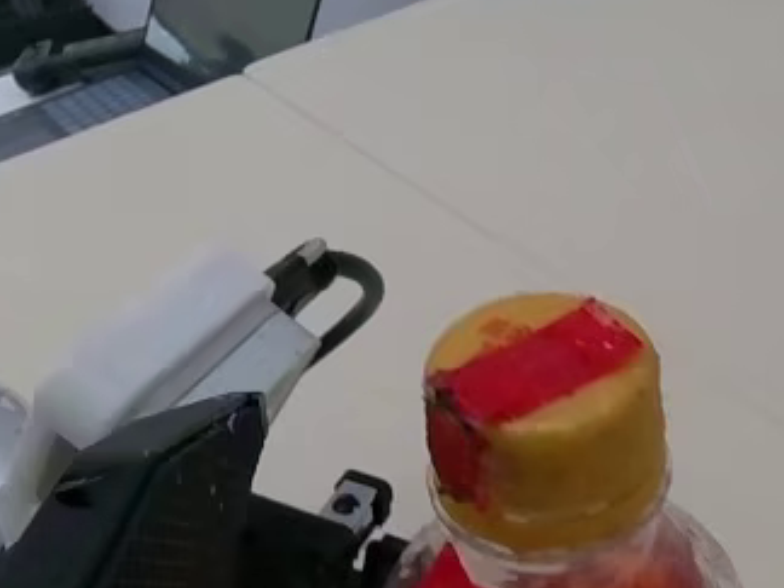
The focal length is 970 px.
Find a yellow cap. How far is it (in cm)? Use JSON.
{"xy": [543, 412], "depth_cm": 10.5}
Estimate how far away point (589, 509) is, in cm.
11.2
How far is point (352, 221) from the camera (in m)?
0.51
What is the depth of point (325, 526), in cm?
19.8
